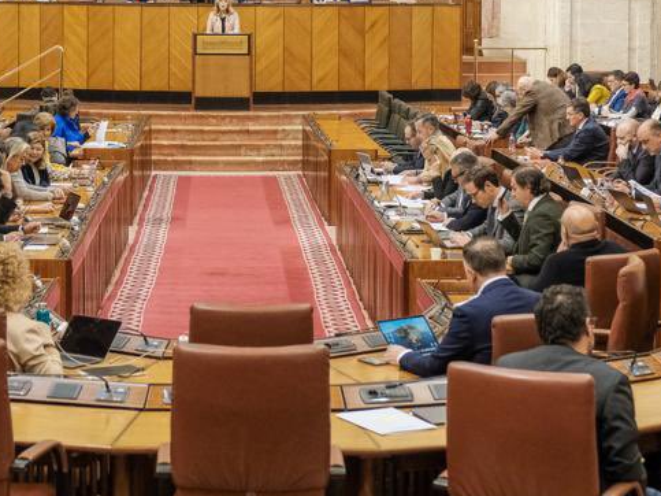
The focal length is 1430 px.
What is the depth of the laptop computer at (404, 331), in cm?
543.0
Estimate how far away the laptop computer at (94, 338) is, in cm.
530.1
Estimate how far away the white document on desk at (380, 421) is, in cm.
448.8
